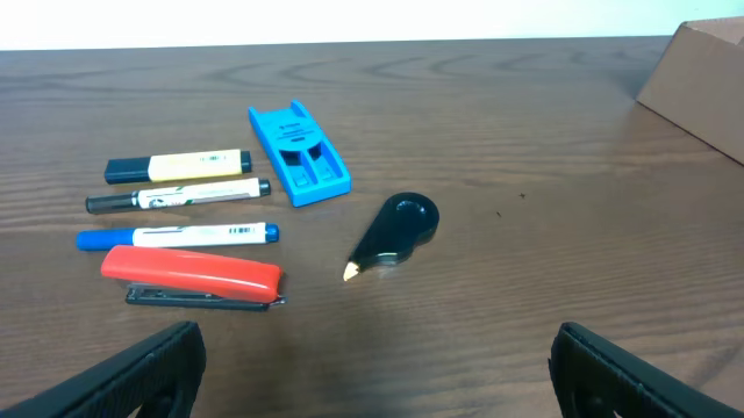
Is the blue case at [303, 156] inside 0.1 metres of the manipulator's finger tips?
No
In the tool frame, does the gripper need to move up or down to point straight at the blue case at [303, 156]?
Down
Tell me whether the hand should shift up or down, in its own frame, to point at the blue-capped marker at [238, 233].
Down
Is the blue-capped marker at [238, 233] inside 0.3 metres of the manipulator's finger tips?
Yes
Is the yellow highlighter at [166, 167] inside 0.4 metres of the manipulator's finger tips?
Yes
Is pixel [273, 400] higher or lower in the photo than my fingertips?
Lower
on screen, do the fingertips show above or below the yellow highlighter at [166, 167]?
Below
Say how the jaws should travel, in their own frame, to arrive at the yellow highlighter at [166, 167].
Left: 0.178 metres, down: 0.036 metres, forward: 0.232 metres
